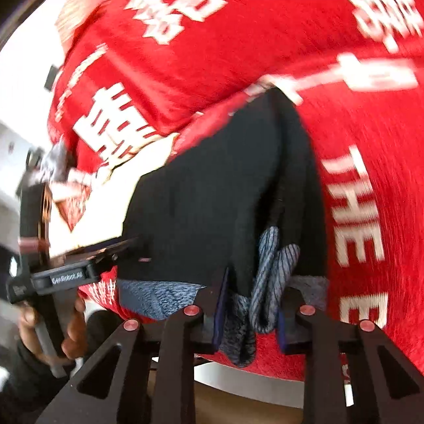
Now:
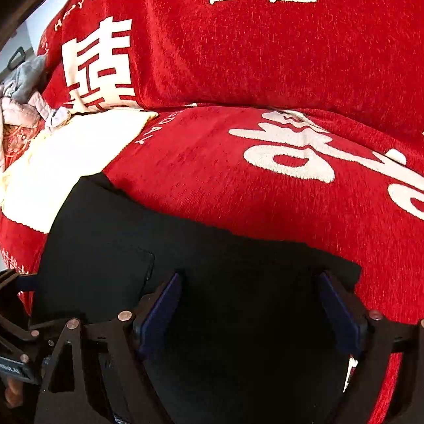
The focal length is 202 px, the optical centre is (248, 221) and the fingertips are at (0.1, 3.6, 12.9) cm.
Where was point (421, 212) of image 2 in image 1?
[383, 86]
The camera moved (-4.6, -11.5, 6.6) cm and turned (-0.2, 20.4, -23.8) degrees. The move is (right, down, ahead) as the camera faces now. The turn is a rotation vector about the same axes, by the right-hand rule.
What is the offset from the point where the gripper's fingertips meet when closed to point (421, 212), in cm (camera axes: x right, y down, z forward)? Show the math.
Same point in image 1: (383, 86)
Lens distortion: too large to triangulate
Depth by eye ≈ 19.2 cm
Right of the camera ≈ 22.6 cm
Down from the camera ≈ -1.2 cm
Offset = (right, down, depth) - fingertips = (22.6, -1.2, 19.2) - (0.1, 3.6, 12.9) = (22.5, -4.8, 6.3) cm
Would closing now pinch that exact spot? no
